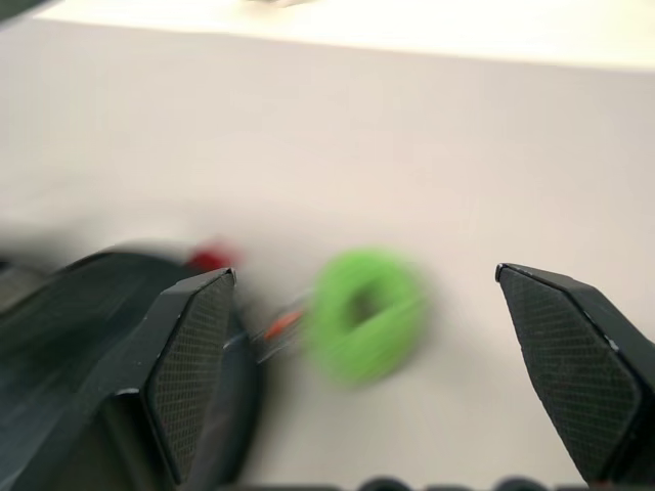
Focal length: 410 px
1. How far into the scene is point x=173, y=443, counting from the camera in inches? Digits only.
2.6
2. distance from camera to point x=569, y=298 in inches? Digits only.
3.0
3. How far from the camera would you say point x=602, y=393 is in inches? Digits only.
2.6
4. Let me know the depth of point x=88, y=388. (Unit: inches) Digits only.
2.4
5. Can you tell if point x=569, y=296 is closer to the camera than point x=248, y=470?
Yes.
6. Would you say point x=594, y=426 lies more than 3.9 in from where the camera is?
No.
